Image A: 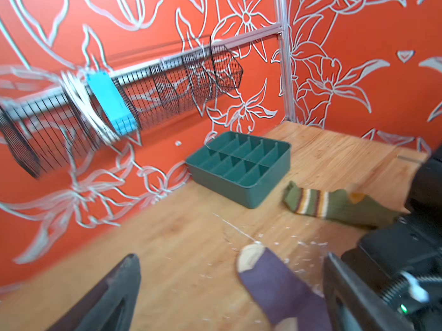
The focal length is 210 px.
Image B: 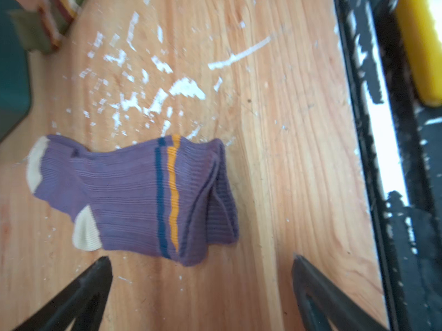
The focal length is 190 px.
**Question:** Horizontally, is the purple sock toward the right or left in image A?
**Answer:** Right.

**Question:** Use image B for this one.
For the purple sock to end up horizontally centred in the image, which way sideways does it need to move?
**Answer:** Right.

